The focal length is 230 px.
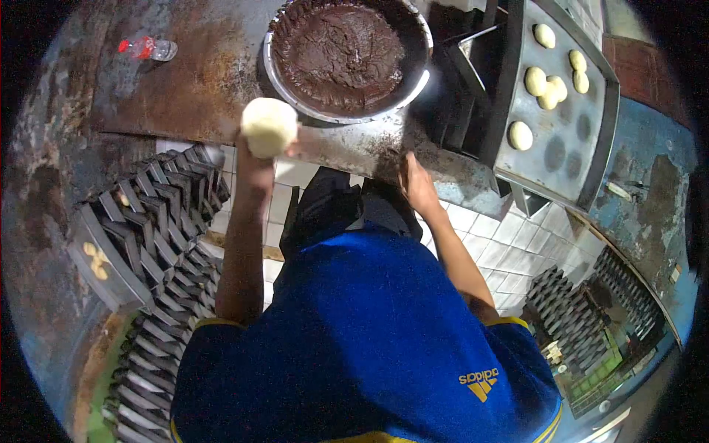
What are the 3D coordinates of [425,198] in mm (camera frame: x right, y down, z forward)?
(151, -56, 469)

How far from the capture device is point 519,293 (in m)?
2.223

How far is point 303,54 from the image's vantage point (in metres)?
0.406

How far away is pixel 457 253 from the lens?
16.94 inches

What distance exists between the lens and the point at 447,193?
0.682 metres

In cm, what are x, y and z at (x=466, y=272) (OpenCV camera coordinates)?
(22.3, 9.5, 41.0)

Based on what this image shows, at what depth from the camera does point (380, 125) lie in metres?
0.564

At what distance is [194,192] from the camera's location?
0.973 m

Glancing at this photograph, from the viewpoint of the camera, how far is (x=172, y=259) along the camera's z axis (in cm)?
77.0

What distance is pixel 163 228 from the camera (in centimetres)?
71.6

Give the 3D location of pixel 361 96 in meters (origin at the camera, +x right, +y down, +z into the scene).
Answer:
(0.017, -0.306, 0.487)

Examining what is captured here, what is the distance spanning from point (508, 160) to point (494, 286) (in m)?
2.229

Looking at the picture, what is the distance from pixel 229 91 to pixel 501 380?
77.6 centimetres

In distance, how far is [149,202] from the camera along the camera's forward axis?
26.43 inches
